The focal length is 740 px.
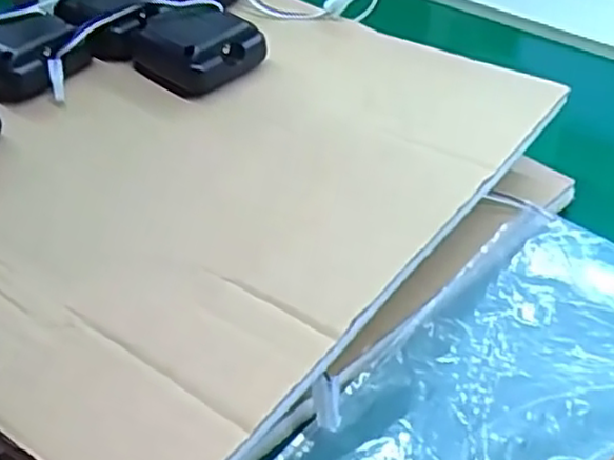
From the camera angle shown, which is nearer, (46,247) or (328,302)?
(328,302)

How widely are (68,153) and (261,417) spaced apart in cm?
21.3

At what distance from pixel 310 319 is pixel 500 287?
120 mm

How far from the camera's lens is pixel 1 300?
0.342m

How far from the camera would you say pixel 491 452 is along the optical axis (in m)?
0.339

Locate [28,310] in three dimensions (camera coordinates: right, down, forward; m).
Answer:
(-0.128, 0.037, 0.338)

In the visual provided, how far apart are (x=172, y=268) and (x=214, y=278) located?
0.025 m

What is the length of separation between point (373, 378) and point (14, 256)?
0.191m

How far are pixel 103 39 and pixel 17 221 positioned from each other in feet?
0.513

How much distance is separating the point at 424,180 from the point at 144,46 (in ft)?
0.680

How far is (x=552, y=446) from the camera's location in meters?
0.345

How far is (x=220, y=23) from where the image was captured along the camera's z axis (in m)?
0.471

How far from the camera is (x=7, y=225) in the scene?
38.6cm

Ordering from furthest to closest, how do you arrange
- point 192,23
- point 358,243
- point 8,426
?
point 192,23, point 358,243, point 8,426

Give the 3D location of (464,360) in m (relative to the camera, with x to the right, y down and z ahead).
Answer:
(0.078, 0.064, 0.367)

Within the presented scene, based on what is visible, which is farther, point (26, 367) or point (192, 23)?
point (192, 23)

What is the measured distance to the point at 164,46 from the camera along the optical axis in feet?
1.518

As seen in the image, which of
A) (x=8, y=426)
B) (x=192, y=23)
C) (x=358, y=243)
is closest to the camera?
(x=8, y=426)

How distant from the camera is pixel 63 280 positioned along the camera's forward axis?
0.359 m

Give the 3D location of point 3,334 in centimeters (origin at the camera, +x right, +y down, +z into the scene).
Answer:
(-13.4, 4.6, 32.4)

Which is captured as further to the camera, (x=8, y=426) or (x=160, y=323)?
(x=160, y=323)

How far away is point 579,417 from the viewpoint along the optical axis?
0.356 m

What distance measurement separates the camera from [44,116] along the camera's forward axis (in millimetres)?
449
